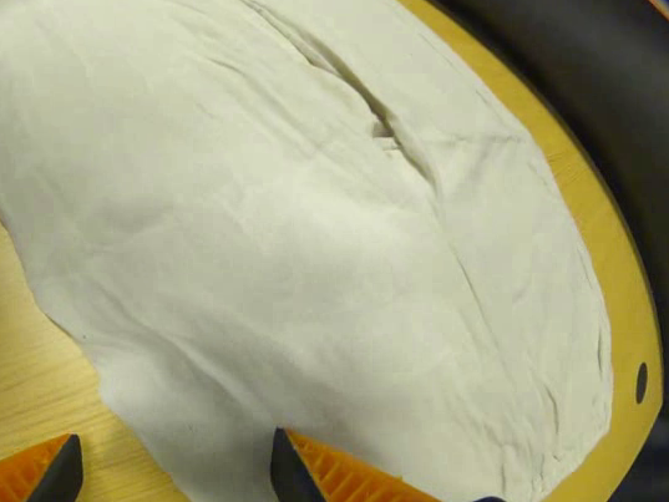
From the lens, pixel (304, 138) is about 23.4 centimeters away.
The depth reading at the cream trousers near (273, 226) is 20.0 centimeters.
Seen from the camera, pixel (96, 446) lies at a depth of 13.1 centimeters.
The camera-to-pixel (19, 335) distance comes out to 13.3 centimeters.
